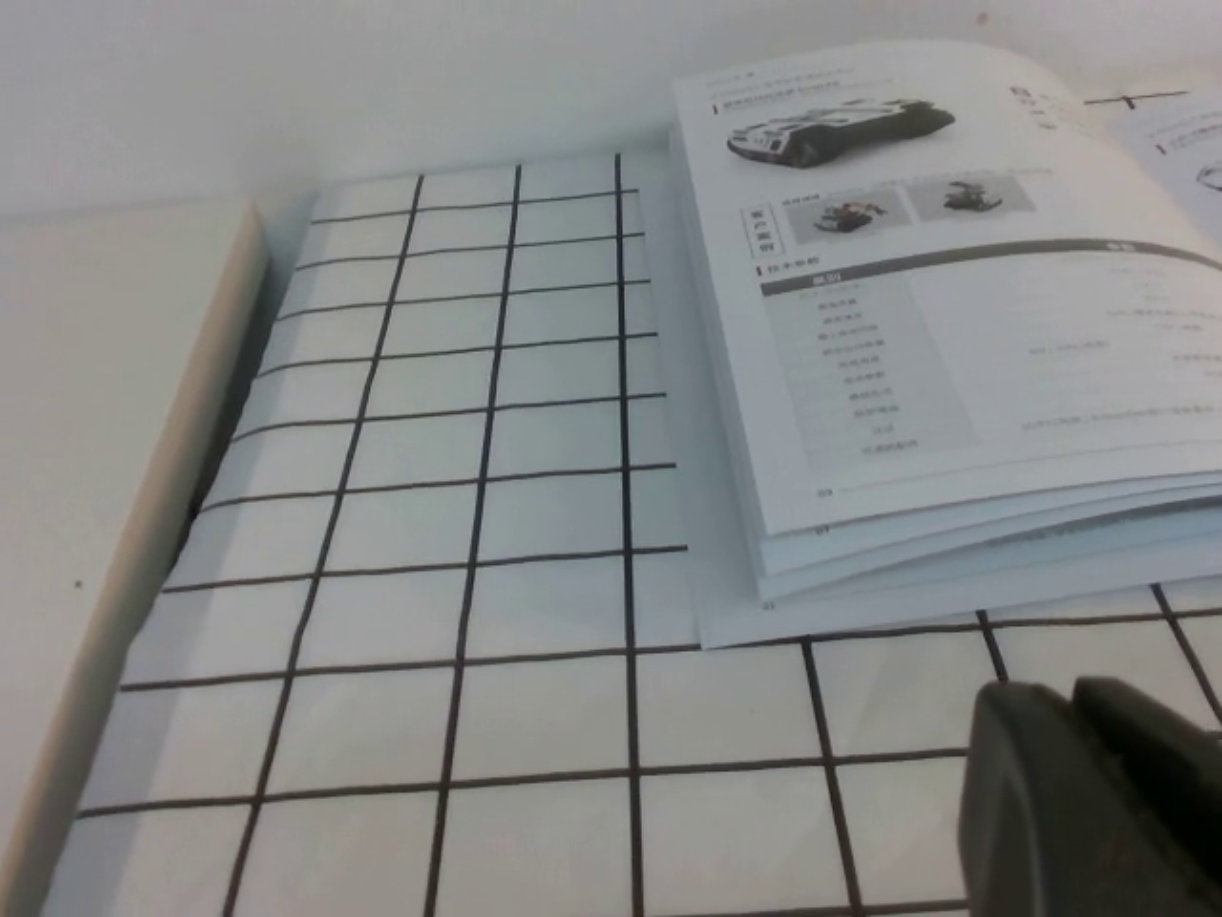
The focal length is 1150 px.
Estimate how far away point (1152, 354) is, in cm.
35.1
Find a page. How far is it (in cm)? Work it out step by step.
Pixel: (940, 285)
Endpoints: (710, 307), (1200, 234)
Span in pixels = sqrt((1200 - 710)^2 + (307 - 234)^2) = 495 px
True span ≈ 17.5 cm
Depth = focal length * true span / span in pixels = 1150 * 17.5 / 495 = 40.7 cm
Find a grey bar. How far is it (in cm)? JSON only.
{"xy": [1041, 247], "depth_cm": 39.4}
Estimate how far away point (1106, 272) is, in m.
0.382
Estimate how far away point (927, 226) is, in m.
0.406
